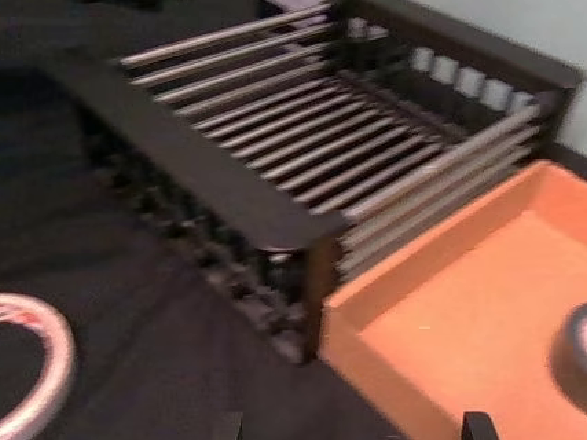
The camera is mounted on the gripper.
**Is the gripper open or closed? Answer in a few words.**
It looks open.

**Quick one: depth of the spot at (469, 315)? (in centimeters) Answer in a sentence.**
It's about 29.4 centimetres away.

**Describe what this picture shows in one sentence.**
A dark rack with metal bars stands on a black surface beside an orange bin, with part of a pinkish ring visible at the left.

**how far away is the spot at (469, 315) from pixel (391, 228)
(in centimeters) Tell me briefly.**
Close to 7.1 centimetres.

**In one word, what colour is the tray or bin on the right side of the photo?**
Orange

